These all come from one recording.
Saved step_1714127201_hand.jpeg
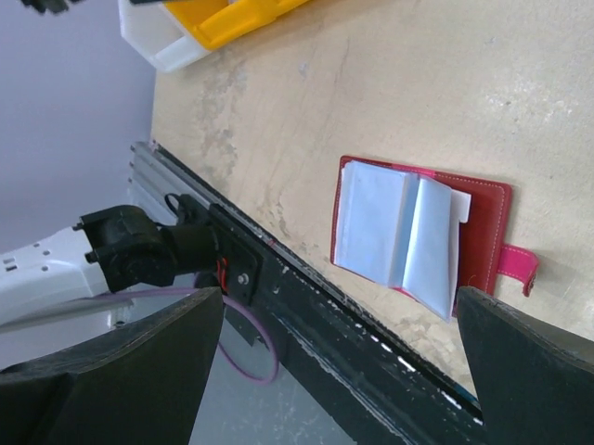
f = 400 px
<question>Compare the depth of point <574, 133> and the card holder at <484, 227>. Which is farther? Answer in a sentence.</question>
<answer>The farther one is the card holder at <484, 227>.</answer>
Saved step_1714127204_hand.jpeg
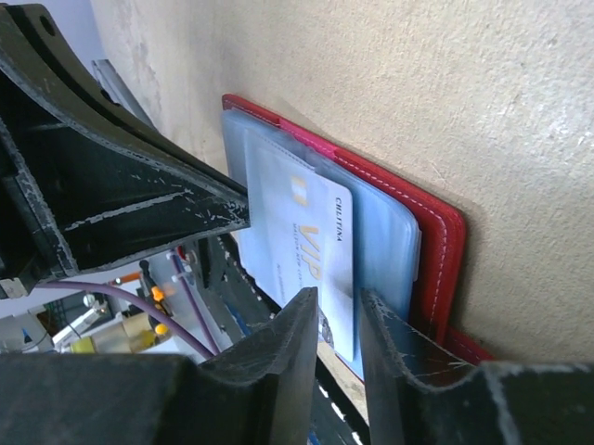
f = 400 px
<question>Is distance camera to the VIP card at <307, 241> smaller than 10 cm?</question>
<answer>no</answer>
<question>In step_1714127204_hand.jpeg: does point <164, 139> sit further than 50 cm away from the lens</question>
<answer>no</answer>
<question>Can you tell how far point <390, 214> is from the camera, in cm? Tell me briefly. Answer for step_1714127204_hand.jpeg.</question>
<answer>Around 11.4 cm.</answer>
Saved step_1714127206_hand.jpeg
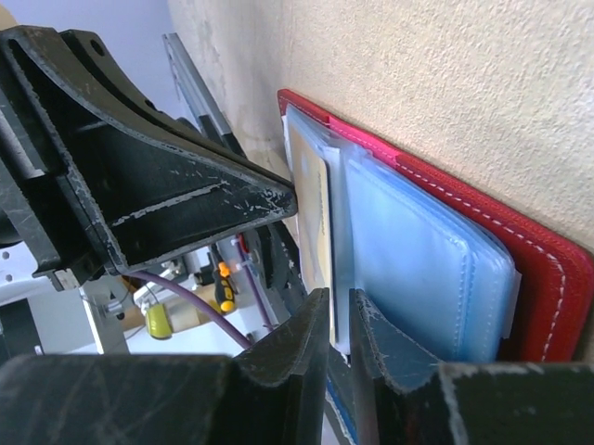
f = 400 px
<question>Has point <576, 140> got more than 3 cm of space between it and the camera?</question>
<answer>yes</answer>
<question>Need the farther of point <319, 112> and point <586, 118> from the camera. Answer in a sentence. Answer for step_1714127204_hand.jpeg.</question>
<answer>It would be point <319, 112>.</answer>
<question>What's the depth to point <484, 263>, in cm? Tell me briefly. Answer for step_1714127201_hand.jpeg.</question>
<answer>Roughly 26.5 cm.</answer>
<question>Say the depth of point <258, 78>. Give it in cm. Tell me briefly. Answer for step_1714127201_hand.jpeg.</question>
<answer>Roughly 45.2 cm from the viewpoint.</answer>
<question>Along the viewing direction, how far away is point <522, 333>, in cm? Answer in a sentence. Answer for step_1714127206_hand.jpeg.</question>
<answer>It's 8.1 cm away.</answer>
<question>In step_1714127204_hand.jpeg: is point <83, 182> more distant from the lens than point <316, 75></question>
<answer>yes</answer>
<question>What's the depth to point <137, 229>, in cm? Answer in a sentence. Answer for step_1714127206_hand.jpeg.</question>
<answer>It's 19.1 cm away.</answer>
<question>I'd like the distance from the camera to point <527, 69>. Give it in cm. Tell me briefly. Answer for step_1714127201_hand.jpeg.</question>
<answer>23.9 cm or so.</answer>
